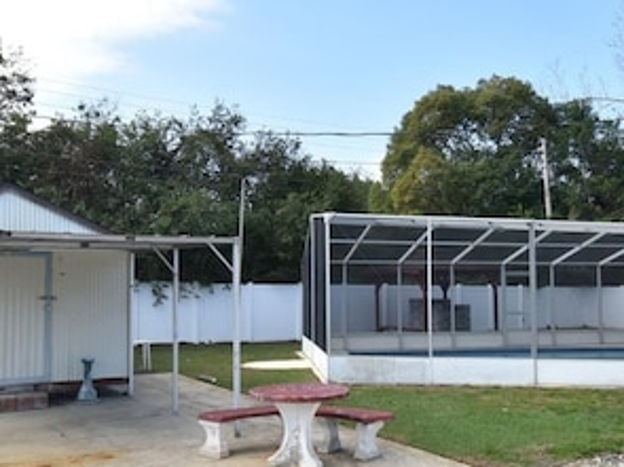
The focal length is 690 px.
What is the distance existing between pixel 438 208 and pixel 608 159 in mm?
6447

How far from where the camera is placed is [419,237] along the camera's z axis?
12694 mm

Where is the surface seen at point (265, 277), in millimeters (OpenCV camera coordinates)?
(-1478, 1440, 22101)

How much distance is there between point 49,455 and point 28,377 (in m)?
3.21

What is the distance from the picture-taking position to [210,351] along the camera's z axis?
1695 centimetres

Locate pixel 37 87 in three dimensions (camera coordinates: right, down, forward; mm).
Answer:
(-8976, -4753, 22823)

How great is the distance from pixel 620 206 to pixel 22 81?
64.2ft

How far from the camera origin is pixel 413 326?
17715 millimetres

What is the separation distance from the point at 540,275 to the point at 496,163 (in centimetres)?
654

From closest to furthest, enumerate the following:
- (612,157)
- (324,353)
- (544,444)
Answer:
(544,444)
(324,353)
(612,157)

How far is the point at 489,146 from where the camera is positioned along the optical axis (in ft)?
77.6

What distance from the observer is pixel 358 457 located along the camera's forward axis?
6.14 metres

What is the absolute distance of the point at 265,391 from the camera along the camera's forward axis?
610 centimetres

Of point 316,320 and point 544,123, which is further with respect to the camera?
point 544,123

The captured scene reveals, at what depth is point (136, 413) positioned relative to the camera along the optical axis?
8.61 meters

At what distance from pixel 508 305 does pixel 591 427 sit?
10.6 meters

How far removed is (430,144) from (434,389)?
1445 cm

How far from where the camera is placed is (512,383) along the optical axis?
426 inches

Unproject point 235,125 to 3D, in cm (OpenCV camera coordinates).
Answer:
(-278, -394, 2549)

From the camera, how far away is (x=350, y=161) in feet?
89.0

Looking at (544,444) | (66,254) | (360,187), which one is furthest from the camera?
(360,187)

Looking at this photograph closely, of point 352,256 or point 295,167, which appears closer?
point 352,256

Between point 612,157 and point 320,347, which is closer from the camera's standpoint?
point 320,347
